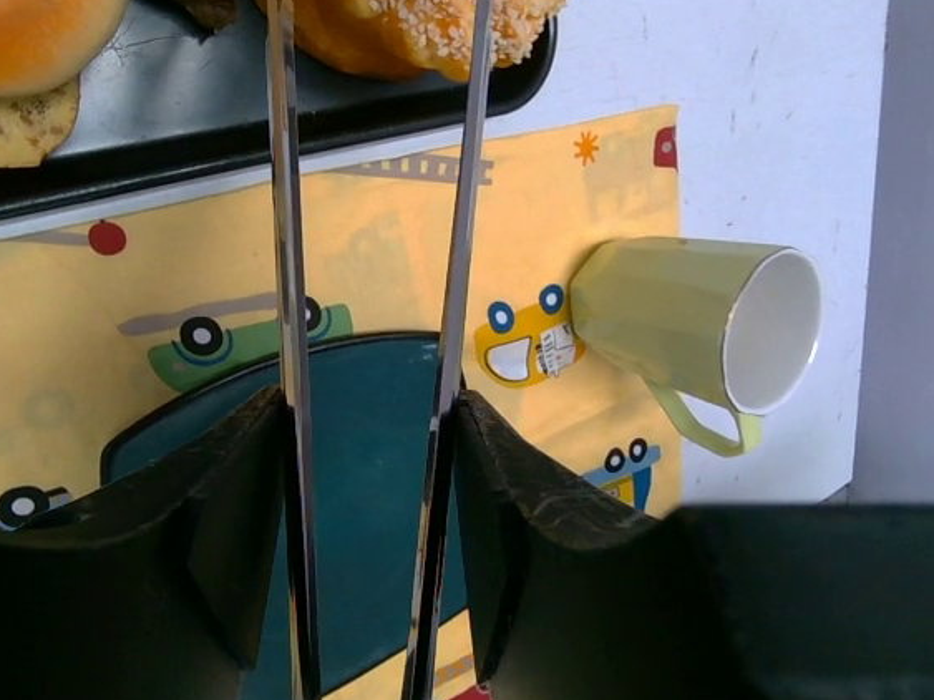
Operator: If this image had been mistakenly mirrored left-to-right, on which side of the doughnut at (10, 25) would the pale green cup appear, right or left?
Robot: Left.
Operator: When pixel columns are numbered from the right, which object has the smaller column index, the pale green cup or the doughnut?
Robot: The pale green cup.
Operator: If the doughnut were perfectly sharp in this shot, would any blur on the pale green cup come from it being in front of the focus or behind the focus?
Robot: Behind the focus.
